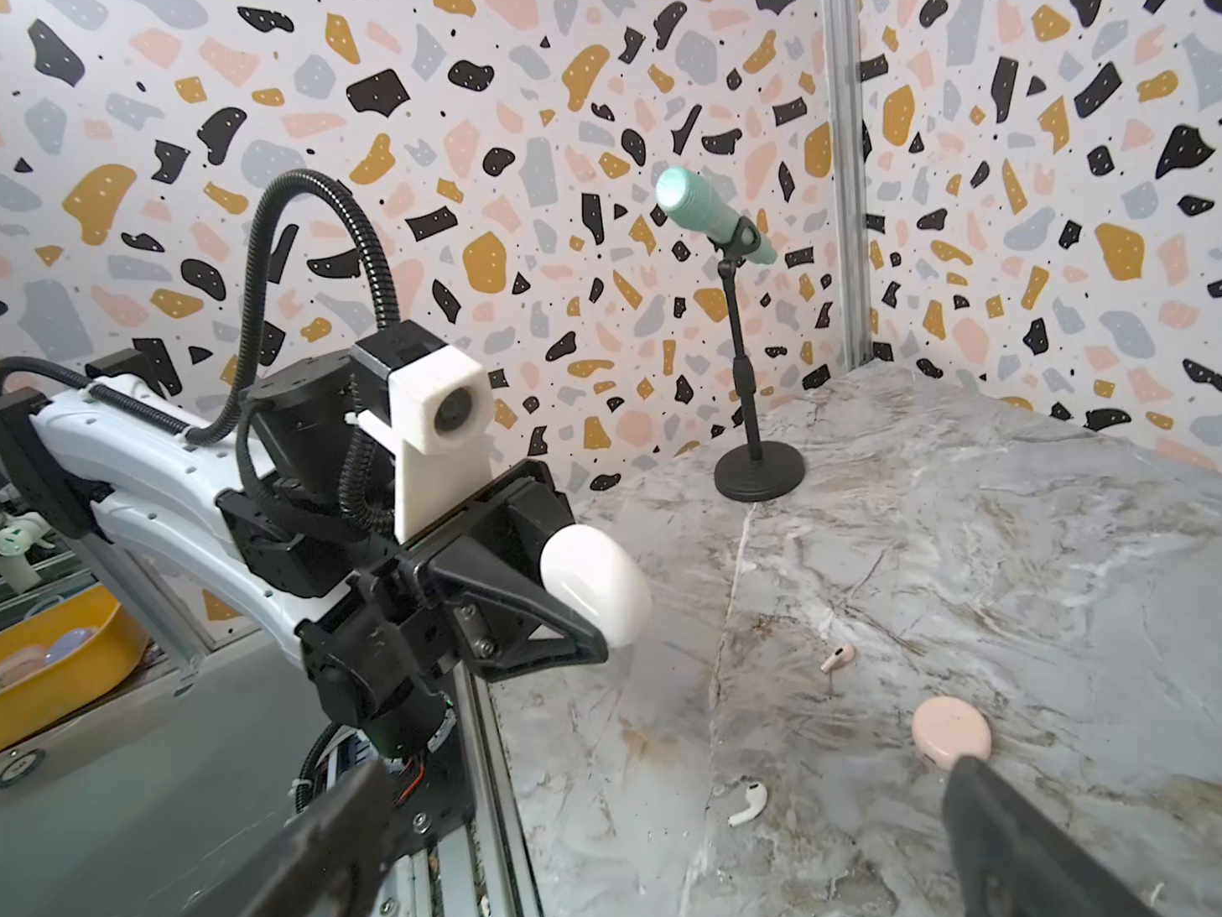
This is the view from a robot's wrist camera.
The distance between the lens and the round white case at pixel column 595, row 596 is 210 millimetres.
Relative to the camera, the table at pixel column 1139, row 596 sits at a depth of 463 millimetres.
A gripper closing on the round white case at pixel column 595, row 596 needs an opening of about 28 millimetres.
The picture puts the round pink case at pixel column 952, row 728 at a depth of 388 millimetres.
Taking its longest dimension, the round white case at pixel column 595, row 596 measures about 48 millimetres.
